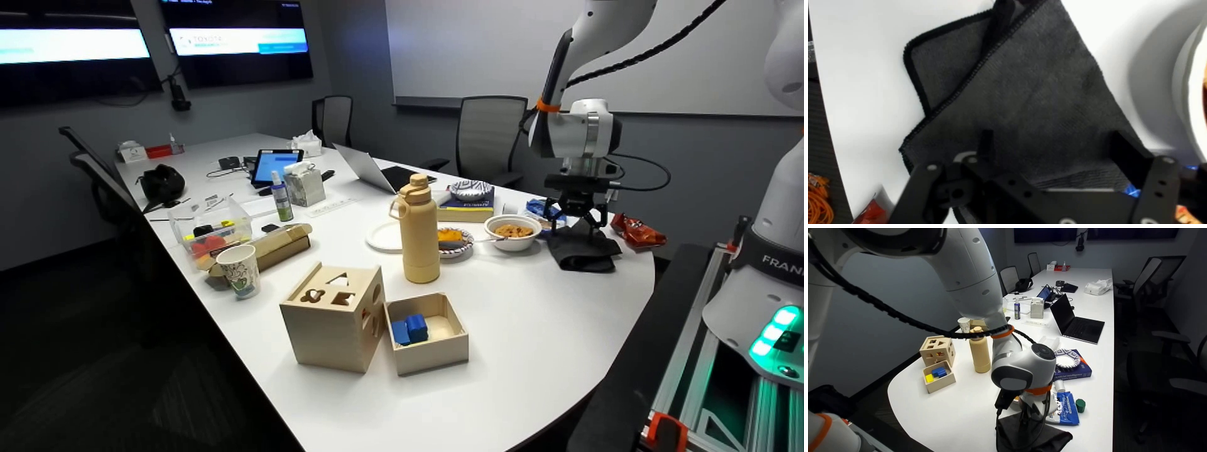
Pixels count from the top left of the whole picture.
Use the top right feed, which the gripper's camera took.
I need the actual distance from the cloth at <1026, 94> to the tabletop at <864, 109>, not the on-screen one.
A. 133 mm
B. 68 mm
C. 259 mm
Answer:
A.
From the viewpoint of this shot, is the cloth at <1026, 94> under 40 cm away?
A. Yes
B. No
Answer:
A.
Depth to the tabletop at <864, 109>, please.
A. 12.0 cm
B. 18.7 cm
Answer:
B.
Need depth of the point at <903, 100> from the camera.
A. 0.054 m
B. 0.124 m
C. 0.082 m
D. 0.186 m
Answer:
D.
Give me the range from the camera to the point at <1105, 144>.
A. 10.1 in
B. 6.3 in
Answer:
B.
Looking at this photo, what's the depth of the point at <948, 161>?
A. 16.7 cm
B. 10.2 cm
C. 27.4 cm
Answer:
A.
